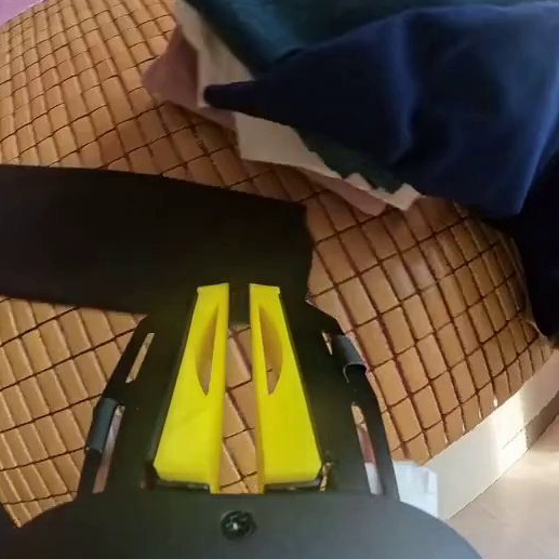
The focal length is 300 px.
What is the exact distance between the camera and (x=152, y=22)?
26.4 cm

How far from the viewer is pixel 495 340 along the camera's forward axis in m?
0.286

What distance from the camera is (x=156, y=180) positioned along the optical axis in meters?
0.244

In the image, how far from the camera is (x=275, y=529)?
42 millimetres

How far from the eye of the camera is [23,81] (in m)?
0.234

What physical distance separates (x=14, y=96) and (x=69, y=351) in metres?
0.313

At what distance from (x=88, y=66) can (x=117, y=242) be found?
0.732 ft

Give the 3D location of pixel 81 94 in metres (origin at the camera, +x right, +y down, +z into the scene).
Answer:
(-0.205, -0.202, 0.244)

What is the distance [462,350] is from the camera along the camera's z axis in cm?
27.5

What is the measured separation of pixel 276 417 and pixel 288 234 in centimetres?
20.2

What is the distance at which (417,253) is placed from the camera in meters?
0.278

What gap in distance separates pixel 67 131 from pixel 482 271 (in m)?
0.460

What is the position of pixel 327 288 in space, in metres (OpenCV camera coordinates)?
(0.041, 0.007, 0.258)

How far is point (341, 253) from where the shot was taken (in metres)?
0.264

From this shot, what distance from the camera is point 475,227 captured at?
29.9 centimetres

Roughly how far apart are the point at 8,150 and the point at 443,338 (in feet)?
1.619

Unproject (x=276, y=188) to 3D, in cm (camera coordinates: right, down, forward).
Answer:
(-0.2, -8.0, 26.2)

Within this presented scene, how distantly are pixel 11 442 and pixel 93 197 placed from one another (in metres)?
0.259
